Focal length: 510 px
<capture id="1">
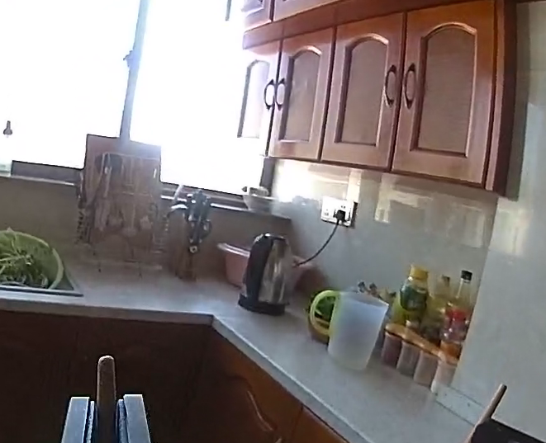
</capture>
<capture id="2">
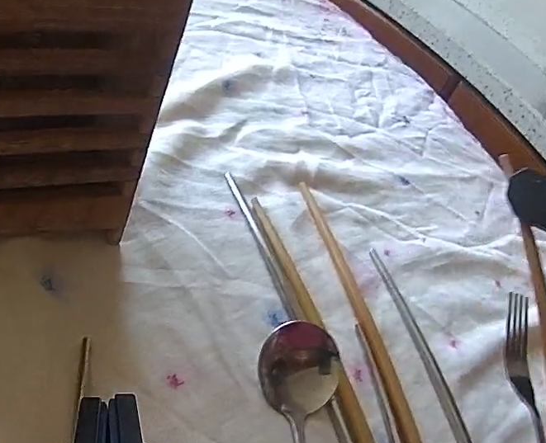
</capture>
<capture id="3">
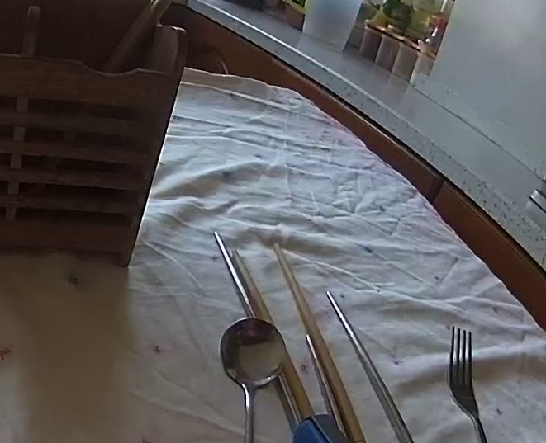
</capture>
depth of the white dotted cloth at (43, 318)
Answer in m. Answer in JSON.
{"answer_m": 0.23}
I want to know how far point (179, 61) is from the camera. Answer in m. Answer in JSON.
{"answer_m": 0.24}
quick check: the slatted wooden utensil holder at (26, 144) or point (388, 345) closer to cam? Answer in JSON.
{"answer": "slatted wooden utensil holder at (26, 144)"}
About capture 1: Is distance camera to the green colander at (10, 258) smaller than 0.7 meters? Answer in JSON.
{"answer": false}
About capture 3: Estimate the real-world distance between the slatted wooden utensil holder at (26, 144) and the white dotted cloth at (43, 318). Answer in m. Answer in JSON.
{"answer_m": 0.09}
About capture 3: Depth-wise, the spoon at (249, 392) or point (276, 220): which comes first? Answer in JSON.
{"answer": "spoon at (249, 392)"}
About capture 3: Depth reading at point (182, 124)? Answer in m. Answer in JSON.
{"answer_m": 0.52}
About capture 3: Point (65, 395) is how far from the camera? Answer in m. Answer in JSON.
{"answer_m": 0.20}
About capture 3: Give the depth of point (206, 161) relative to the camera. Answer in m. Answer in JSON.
{"answer_m": 0.46}
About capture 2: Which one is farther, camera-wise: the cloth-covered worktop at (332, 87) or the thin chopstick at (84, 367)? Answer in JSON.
{"answer": "cloth-covered worktop"}
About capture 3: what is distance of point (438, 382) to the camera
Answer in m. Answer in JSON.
{"answer_m": 0.31}
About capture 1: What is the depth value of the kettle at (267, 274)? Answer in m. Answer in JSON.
{"answer_m": 1.49}
